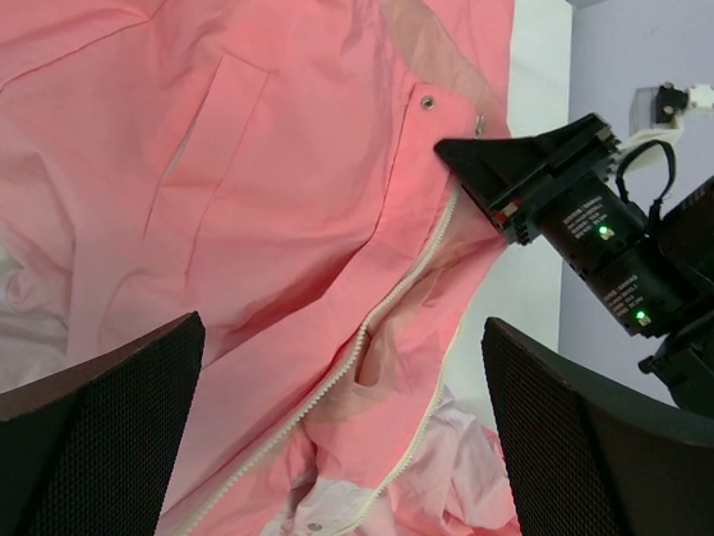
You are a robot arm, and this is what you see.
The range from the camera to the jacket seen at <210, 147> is 315mm.
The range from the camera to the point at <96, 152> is 269mm.
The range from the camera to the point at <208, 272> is 294mm.
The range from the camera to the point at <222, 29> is 310mm.
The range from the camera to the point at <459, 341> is 579mm.
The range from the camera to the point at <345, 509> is 385mm.
